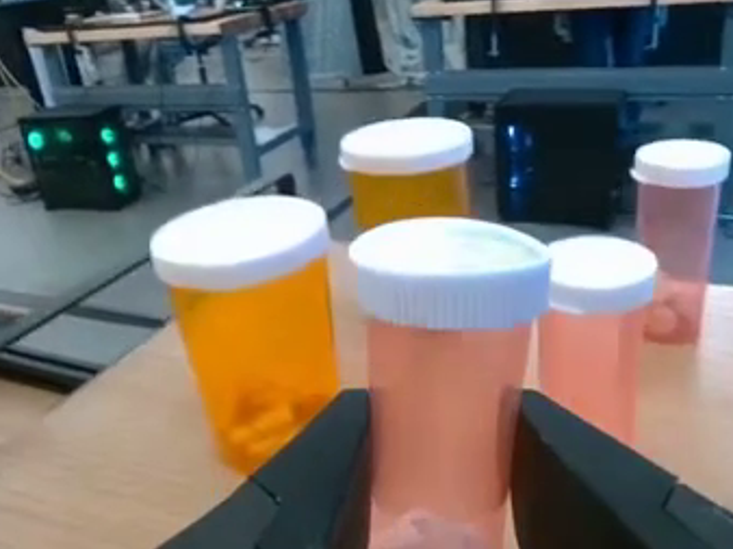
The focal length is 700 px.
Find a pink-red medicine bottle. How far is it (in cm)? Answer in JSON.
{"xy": [449, 270], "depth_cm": 8.4}
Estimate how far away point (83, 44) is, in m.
3.437
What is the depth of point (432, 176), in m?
0.234
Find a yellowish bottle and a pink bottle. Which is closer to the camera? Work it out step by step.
Yellowish bottle: at (406, 157), depth ≈ 23.2 cm
Pink bottle: at (682, 170), depth ≈ 20.8 cm
Compare the depths: 20.8 < 23.2
Closer: pink bottle
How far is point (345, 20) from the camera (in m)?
4.955
